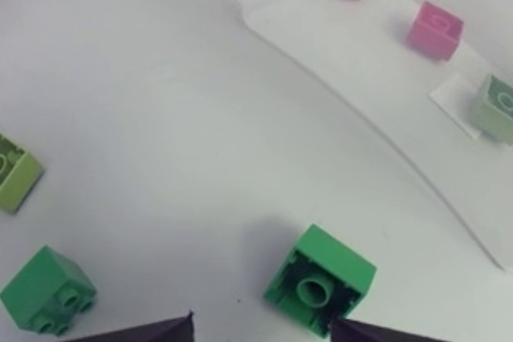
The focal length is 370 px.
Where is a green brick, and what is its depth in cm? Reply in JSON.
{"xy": [323, 279], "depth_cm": 13.9}
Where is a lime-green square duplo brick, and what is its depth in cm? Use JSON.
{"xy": [7, 171], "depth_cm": 15.6}
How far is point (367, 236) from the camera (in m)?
0.173
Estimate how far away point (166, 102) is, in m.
0.193
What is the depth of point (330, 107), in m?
0.197
